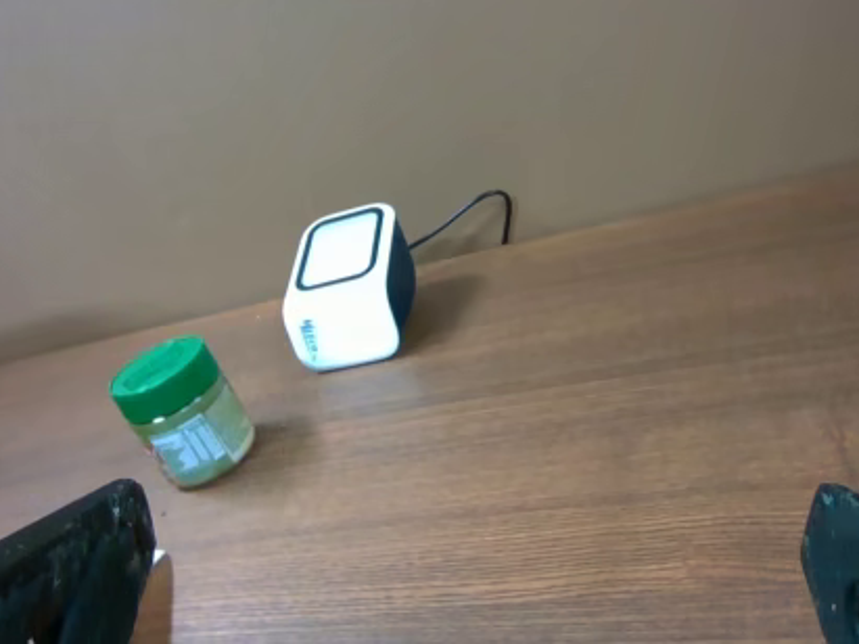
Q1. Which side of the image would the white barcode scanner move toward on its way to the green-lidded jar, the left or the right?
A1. Left

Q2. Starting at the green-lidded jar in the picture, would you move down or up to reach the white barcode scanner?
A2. Up

